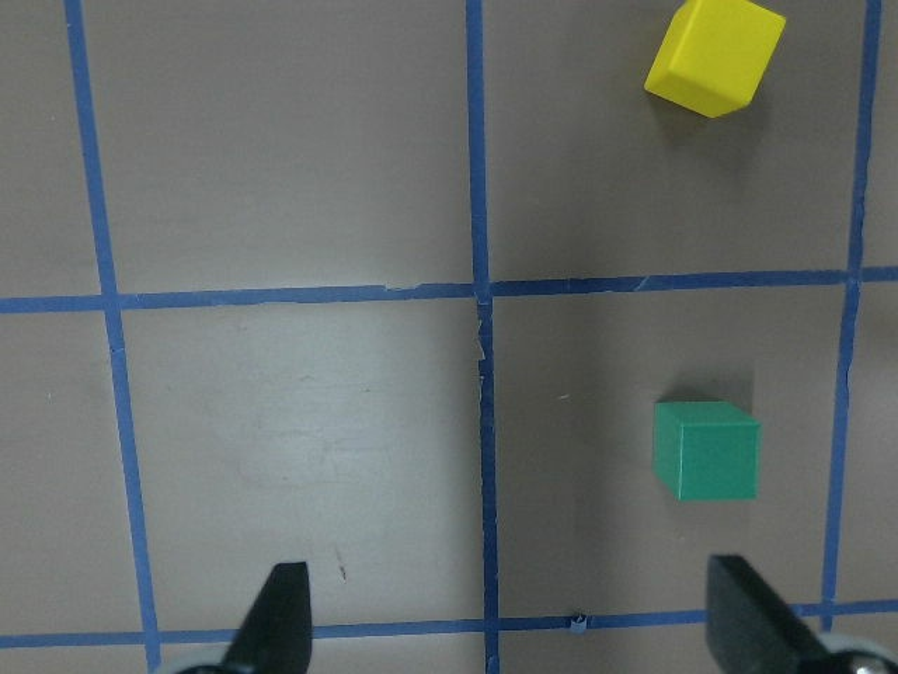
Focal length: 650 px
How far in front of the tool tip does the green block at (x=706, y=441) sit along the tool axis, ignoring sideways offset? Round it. Around 23 centimeters to go.
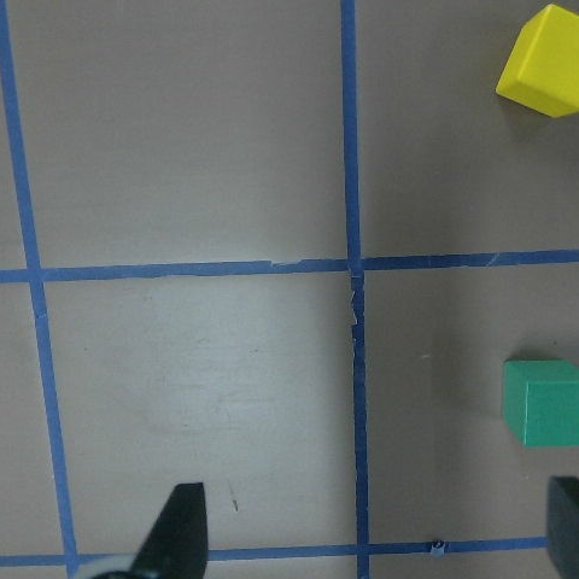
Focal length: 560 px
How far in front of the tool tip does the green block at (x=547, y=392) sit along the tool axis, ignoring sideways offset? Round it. Around 23 centimeters to go.
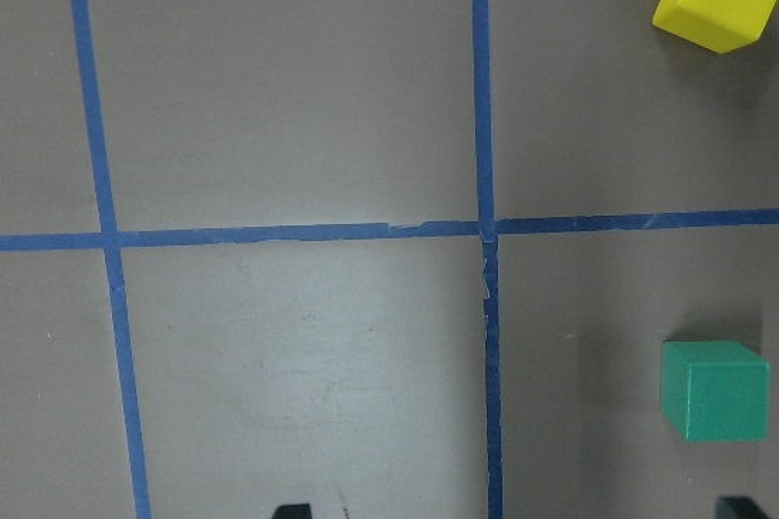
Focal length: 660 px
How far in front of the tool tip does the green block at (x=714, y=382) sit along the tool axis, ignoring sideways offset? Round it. Around 23 centimeters to go.
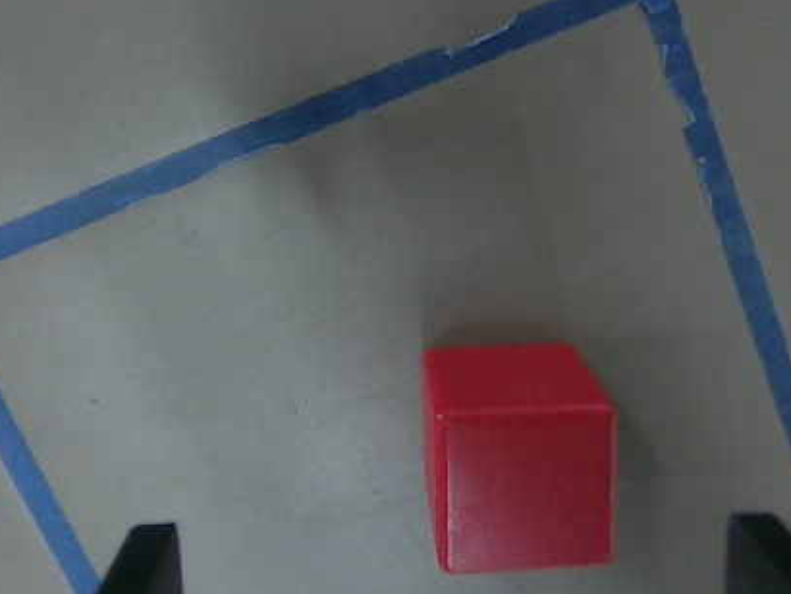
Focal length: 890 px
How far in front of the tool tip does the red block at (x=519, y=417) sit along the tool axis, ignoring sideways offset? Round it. Around 5 centimeters to go.
